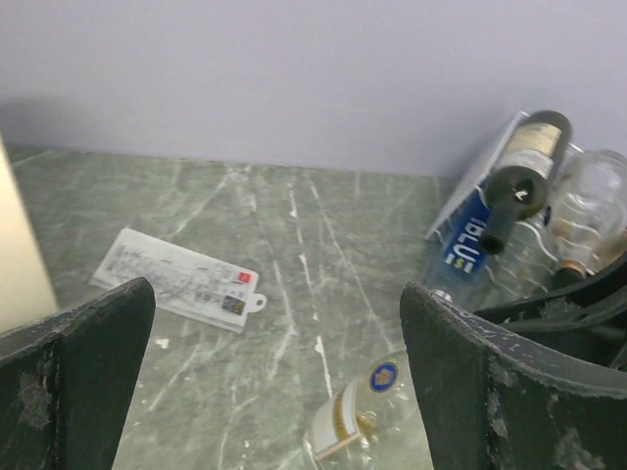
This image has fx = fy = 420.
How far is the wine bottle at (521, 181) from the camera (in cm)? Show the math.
Actual size ~ 6.8 cm
Endpoints: (494, 168), (547, 194)
Size in pixels = sqrt((547 - 494)**2 + (194 - 168)**2) = 59 px
Depth = focal length * actual size / size in pixels = 420 * 6.8 / 59 = 48.4 cm
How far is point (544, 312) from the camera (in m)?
0.28
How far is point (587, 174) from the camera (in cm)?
55.6
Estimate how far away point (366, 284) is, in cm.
56.7
